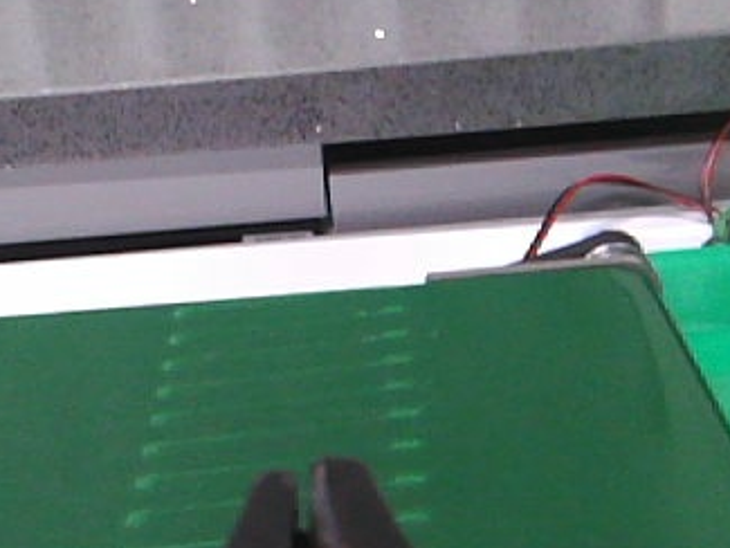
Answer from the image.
Looking at this photo, what's the depth of pixel column 686, row 387? 329 millimeters
distance pixel column 347, row 192 and pixel column 686, row 387 283 millimeters
Which is nearer in depth, pixel column 326, row 510 or pixel column 347, row 192? pixel column 326, row 510
How far does pixel column 306, row 97 lie from the point of view of this shot? 537 millimeters
is pixel column 19, row 299 further away than 1000 millimeters from cam
Write 1 for yes and 0 for no. 0
Determine whether pixel column 724, row 104 is located at a distance greater than 800 millimeters from the camera. Write 1 for yes and 0 for no. 0
How far into the scene is pixel column 618, row 483, counting from the camera? 293 millimeters
